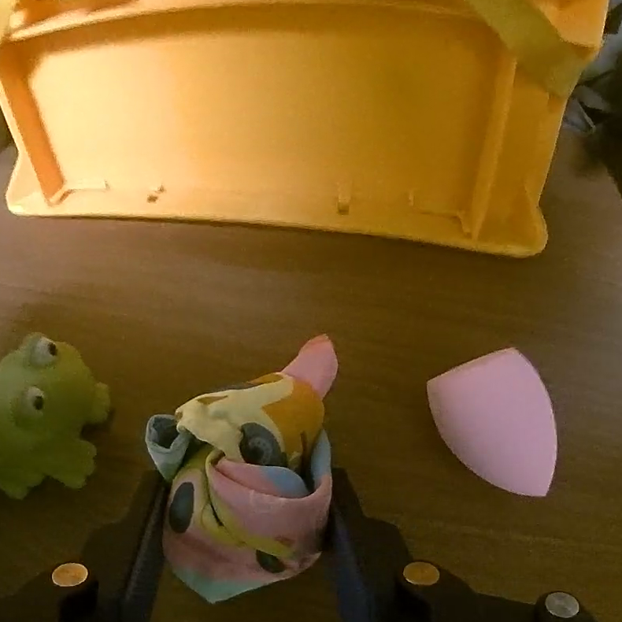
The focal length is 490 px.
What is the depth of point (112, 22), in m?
0.16
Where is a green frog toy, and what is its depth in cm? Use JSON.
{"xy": [35, 418], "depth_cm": 13.3}
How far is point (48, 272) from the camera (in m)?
0.23
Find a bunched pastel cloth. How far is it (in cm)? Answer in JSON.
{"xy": [243, 482], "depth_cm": 10.1}
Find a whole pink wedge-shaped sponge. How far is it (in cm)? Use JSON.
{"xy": [495, 422], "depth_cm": 13.3}
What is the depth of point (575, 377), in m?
0.16
